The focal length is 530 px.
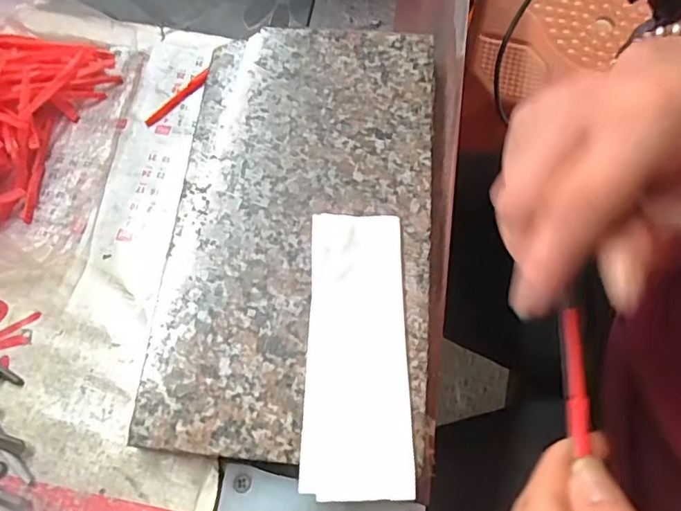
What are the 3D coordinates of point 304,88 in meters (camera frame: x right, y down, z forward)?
(-0.021, -0.095, 0.307)

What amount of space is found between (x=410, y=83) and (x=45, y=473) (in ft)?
0.910

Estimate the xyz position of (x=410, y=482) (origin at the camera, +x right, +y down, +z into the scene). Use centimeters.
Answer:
(3.0, 9.8, 22.9)

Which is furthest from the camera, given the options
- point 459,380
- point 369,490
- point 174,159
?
point 459,380

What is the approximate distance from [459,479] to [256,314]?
0.809 metres

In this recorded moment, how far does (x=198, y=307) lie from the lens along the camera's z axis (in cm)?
26.2

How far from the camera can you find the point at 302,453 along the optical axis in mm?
234

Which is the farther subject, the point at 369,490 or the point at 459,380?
the point at 459,380

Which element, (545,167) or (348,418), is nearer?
(545,167)

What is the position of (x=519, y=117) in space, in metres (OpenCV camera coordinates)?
(0.077, -0.059, 0.230)

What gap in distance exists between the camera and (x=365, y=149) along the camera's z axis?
0.292 m

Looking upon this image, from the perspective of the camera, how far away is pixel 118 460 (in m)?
0.258

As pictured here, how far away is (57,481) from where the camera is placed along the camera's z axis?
0.841 ft

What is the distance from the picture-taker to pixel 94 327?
0.932 feet

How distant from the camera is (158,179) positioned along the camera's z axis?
31.4 cm

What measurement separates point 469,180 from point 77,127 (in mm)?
322

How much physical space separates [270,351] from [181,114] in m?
0.166

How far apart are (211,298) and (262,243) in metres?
0.037

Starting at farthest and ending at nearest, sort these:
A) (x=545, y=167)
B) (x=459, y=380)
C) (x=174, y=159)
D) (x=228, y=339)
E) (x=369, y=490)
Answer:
(x=459, y=380) > (x=174, y=159) > (x=228, y=339) > (x=369, y=490) > (x=545, y=167)

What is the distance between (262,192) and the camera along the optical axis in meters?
0.284

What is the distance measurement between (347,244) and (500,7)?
496 mm

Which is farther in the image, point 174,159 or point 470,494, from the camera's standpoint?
point 470,494

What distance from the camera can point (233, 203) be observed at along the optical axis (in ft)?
0.924
